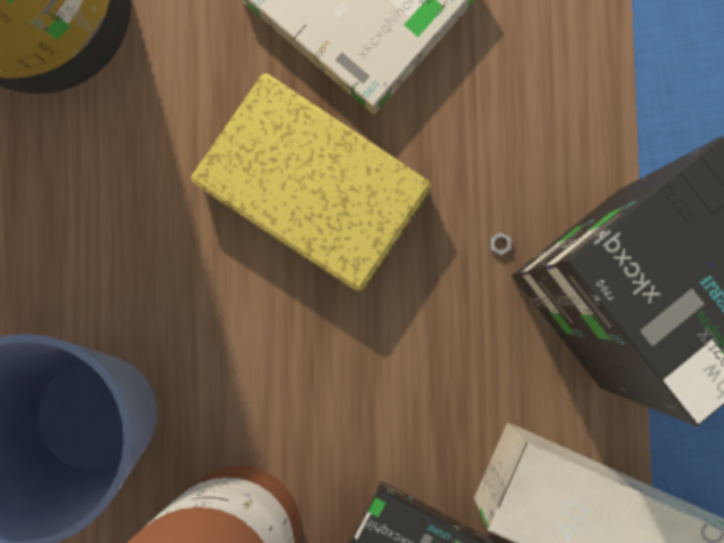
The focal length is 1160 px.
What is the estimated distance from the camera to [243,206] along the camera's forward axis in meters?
0.540

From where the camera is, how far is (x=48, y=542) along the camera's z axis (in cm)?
46.2

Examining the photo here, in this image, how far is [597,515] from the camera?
47.9cm

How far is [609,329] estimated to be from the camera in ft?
1.318

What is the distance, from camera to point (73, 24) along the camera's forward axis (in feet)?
1.668

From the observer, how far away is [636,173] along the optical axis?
1.863ft

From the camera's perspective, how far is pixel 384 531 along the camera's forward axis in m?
0.541

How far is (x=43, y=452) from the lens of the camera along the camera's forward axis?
0.561 meters

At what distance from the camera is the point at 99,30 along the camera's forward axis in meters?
0.540
